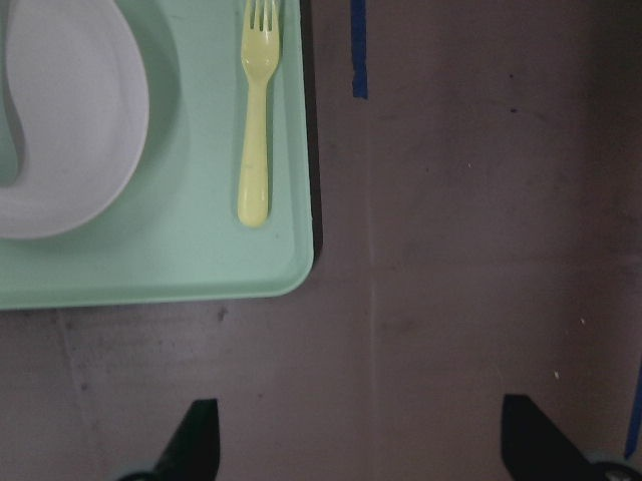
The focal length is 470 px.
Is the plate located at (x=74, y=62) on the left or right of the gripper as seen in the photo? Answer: left
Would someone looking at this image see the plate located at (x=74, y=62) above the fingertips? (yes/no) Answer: yes
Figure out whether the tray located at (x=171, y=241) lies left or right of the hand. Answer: left
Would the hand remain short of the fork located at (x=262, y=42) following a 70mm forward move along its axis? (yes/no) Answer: yes
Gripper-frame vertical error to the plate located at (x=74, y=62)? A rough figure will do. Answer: up 162mm
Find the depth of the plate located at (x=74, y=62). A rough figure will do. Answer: 310mm
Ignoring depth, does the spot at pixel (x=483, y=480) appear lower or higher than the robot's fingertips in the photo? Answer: lower
